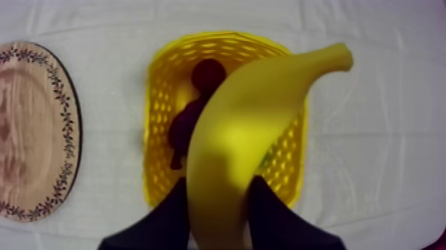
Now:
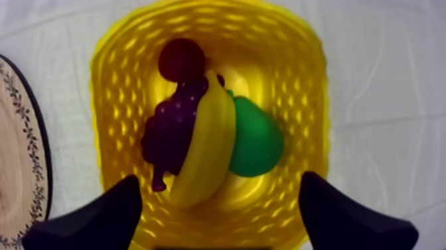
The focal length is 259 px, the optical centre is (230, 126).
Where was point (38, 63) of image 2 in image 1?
[80, 60]
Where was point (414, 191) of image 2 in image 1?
[379, 196]
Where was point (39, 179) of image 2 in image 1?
[69, 157]
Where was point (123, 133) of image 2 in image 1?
[158, 123]
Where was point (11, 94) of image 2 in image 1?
[53, 83]
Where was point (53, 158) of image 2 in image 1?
[84, 140]
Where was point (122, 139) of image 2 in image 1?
[157, 127]
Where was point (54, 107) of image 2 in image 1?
[91, 98]
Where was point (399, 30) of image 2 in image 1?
[374, 63]
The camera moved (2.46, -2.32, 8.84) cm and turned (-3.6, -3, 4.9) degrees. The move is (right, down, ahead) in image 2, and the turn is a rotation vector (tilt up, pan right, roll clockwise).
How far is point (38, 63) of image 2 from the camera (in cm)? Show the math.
In image 1: (80, 60)
Lens distortion: too large to triangulate
Depth by eye: about 25.6 cm
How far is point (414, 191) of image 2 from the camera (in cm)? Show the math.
In image 1: (379, 196)
Lens distortion: too large to triangulate
Depth by eye: about 32.8 cm
